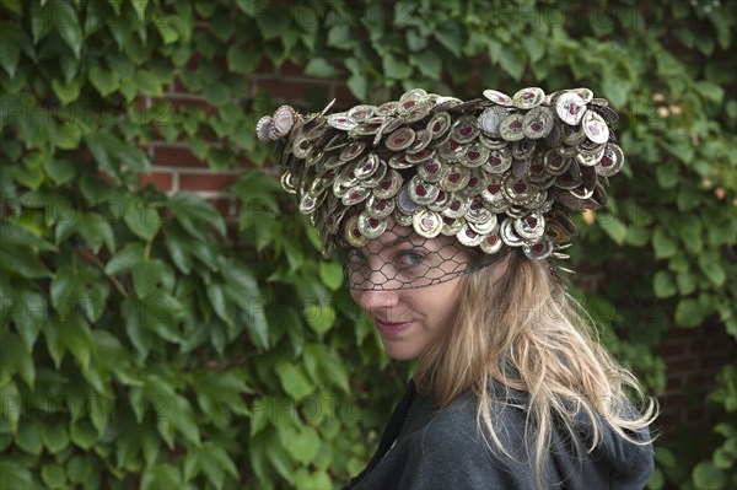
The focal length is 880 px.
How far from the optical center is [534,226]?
154 cm

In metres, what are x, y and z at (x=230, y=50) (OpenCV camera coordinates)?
(-0.43, -0.60, 2.74)

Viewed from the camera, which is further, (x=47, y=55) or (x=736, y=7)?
(x=736, y=7)

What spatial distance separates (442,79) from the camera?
3.08 metres

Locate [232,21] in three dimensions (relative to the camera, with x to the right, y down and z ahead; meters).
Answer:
(-0.42, -0.69, 2.74)

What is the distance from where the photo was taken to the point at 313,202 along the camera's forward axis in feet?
5.30

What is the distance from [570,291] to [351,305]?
83 centimetres

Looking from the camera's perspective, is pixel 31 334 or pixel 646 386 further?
pixel 646 386

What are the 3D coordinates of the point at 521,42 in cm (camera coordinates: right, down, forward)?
(52, -68, 298)

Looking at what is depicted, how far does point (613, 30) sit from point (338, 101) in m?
1.18

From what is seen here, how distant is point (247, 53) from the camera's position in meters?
2.76

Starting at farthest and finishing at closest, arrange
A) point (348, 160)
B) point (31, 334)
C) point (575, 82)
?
point (575, 82)
point (31, 334)
point (348, 160)

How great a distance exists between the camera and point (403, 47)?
286 cm

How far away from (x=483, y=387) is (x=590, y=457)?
25cm

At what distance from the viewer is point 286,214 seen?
281cm

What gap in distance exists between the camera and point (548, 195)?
5.09ft

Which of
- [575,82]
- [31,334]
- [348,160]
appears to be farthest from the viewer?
[575,82]

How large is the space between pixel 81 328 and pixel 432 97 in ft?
4.51

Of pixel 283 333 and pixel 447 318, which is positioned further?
pixel 283 333

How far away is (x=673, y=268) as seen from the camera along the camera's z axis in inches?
129

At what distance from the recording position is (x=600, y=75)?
311 centimetres

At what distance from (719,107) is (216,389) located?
2.25 m

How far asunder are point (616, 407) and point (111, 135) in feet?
5.32
